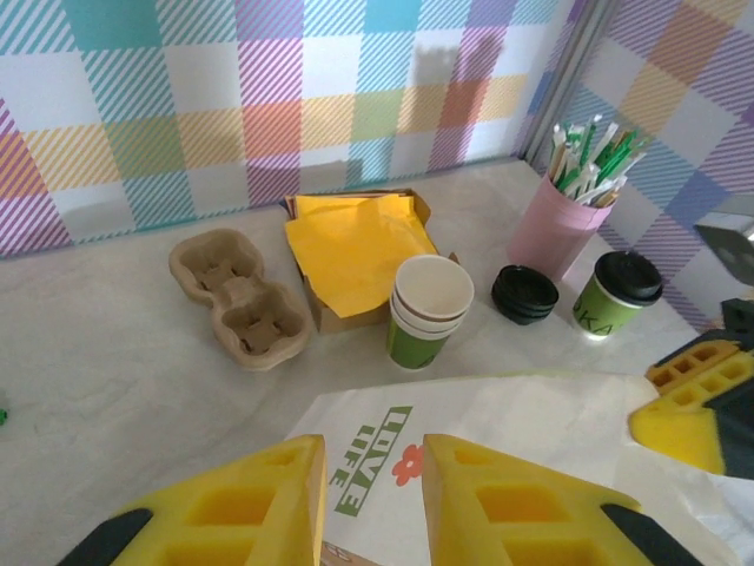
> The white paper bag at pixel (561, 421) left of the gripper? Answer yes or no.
no
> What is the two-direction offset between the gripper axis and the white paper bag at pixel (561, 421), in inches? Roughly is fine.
right: 4 inches / down: 3 inches
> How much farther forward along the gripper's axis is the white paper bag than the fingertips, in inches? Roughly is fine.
4 inches
